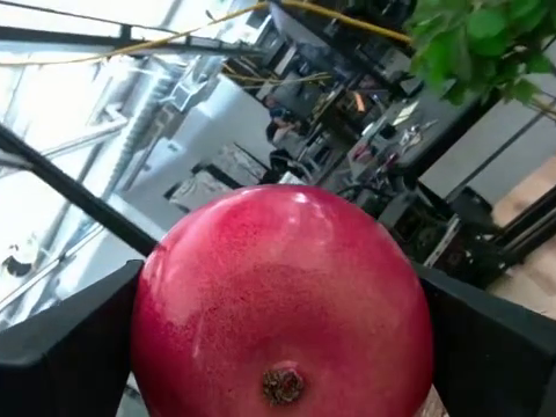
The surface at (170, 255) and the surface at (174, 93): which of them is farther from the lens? The surface at (174, 93)
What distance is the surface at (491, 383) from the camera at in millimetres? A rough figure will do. ~77 millimeters
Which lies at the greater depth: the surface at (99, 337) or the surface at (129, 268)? The surface at (129, 268)
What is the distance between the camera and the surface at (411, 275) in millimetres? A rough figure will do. ~87 millimeters
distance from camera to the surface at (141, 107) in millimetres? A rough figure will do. ~4811 millimeters
